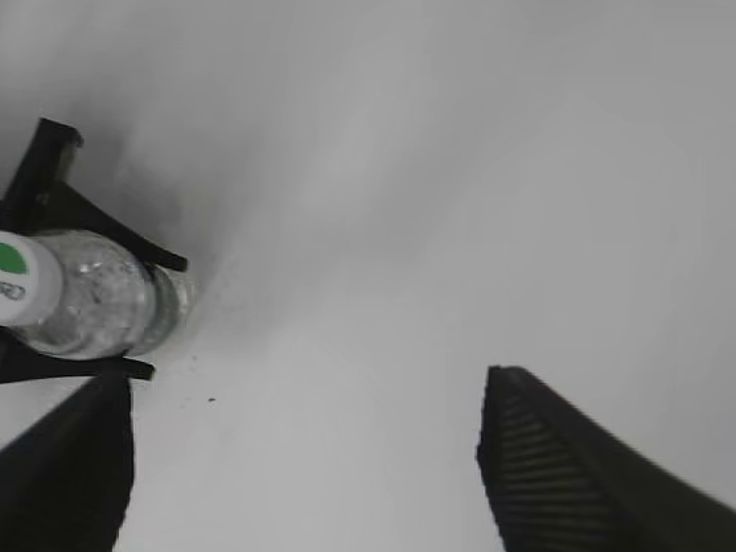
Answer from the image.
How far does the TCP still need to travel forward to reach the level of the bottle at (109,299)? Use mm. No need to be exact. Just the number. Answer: 143
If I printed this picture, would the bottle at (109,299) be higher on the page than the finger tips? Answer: yes
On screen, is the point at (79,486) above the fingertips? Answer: no
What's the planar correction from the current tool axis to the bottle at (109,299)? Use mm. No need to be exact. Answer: left 80 / down 44
